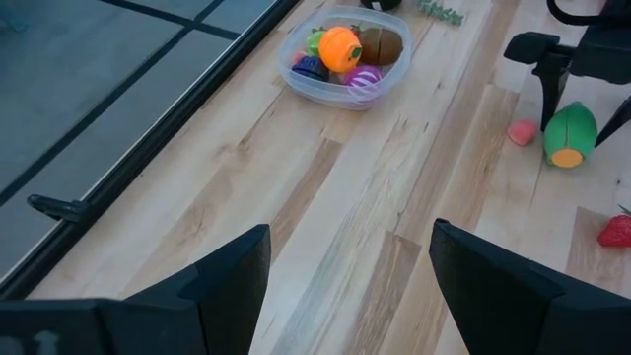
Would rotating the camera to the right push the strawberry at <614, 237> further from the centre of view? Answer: no
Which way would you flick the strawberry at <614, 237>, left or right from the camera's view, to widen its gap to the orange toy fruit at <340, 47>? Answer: right
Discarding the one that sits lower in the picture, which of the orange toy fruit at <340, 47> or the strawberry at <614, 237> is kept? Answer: the orange toy fruit
